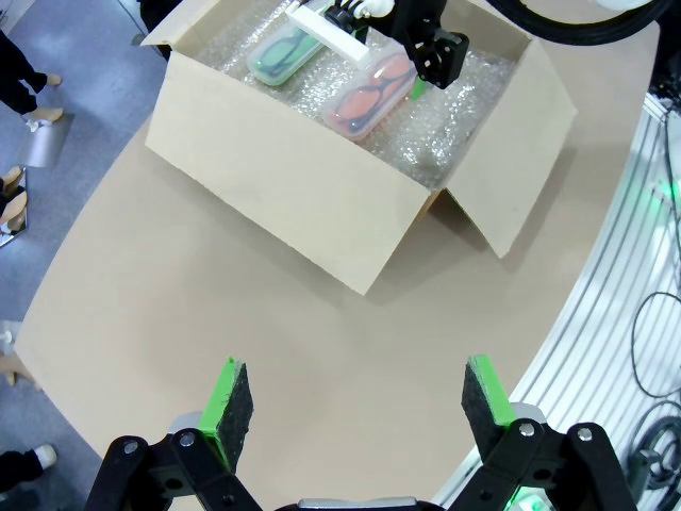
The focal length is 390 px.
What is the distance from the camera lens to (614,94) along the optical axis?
18.08 inches

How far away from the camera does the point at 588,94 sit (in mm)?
459

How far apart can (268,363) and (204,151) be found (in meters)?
0.253

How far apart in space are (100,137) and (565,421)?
196.4 centimetres

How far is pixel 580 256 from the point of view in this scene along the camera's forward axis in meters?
0.427

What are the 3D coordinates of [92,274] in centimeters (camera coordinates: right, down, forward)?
(-33.6, 1.7, 44.7)

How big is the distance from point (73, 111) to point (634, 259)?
7.477 ft

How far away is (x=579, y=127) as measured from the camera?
45.2cm

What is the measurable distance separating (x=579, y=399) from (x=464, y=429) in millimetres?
288

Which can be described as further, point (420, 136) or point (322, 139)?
point (420, 136)

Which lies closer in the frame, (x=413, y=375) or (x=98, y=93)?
(x=413, y=375)

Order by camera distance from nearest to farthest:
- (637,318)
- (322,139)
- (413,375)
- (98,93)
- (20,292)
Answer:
(322,139) → (413,375) → (637,318) → (20,292) → (98,93)

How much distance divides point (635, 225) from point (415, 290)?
50.4 centimetres

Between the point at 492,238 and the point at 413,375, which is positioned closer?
the point at 492,238

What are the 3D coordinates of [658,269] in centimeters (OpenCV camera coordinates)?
(61.0, 1.6, 56.1)

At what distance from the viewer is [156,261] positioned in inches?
17.56

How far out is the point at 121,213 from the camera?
45.8 centimetres

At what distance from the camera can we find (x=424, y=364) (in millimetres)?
417

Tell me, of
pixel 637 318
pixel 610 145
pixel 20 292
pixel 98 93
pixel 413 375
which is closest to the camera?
pixel 413 375

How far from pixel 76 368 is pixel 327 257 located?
1.256 ft

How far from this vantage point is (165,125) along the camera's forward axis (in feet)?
1.382

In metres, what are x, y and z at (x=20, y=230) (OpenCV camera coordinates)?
(-1.590, -0.154, 1.443)

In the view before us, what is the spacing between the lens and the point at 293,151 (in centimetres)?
37.3
